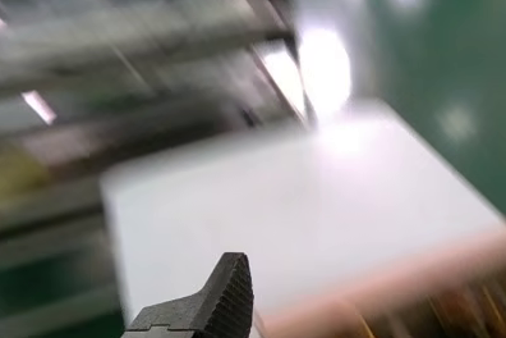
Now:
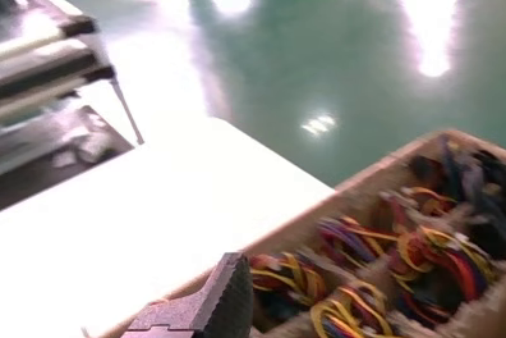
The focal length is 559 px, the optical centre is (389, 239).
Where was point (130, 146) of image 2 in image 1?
[295, 115]
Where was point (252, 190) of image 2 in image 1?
[413, 194]
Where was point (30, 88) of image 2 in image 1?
[224, 49]
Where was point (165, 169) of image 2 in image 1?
[332, 153]
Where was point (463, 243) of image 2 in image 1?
out of view
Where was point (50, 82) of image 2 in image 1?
[243, 46]
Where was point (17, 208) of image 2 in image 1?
[193, 159]
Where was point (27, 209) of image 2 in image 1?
[201, 163]
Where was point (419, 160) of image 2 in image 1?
out of view
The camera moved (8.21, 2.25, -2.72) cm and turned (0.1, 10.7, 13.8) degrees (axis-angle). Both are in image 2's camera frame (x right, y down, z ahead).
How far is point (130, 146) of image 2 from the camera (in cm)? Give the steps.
Match in image 1: (295, 115)
Lens distortion: small
Without the rotation = (295, 115) rotated by (-0.1, -10.7, -13.8) degrees = (155, 150)
Parallax in x = 155 - 130 = 25 px
Pixels from centre = 155 - 389 = -234 px
Depth = (focal length * move right - pixels from centre * move ahead) / parallax = (559 * 8.21 - (-234) * (-2.72)) / 25 = (4589.39 - 636.48) / 25 = 3952.91 / 25 = 158.1 cm
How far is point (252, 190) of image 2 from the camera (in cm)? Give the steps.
Match in image 1: (413, 194)
Lens distortion: small
Without the rotation = (413, 194) rotated by (-0.1, -10.7, -13.8) degrees = (298, 203)
Parallax in x = 298 - 252 = 46 px
Pixels from centre = 298 - 389 = -91 px
Depth = (focal length * move right - pixels from centre * move ahead) / parallax = (559 * 8.21 - (-91) * (-2.72)) / 46 = (4589.39 - 247.52) / 46 = 4341.87 / 46 = 94.4 cm
